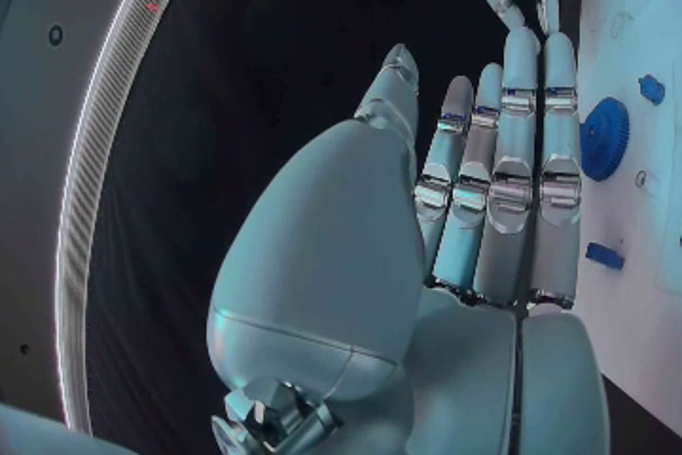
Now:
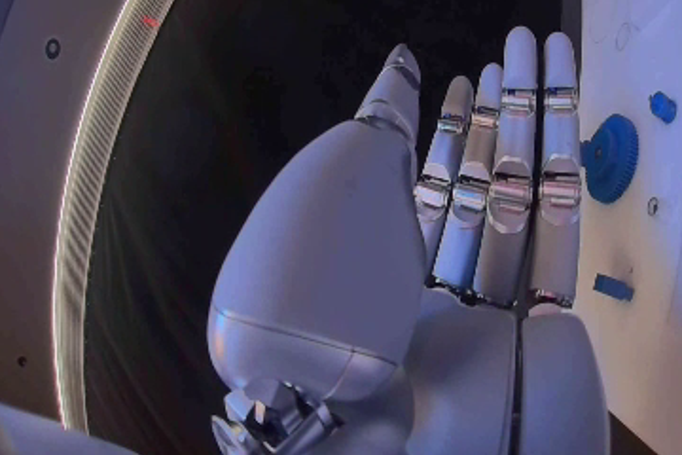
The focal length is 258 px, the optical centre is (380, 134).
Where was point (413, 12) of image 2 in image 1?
[415, 0]
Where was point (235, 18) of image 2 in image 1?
[238, 3]
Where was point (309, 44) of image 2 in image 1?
[312, 30]
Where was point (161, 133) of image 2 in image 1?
[164, 118]
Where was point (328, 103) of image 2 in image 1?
[331, 87]
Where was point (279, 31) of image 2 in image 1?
[282, 16]
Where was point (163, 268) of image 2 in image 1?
[165, 251]
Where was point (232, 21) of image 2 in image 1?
[235, 7]
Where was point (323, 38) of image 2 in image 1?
[325, 24]
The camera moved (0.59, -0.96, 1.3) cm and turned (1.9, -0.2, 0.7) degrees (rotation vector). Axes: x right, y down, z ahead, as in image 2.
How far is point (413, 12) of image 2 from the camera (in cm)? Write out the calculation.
Same point in image 1: (415, 0)
Lens distortion: too large to triangulate
Depth by eye ≈ 68.1 cm
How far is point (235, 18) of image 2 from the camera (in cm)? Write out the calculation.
Same point in image 1: (238, 3)
Lens distortion: too large to triangulate
Depth by eye ≈ 79.9 cm
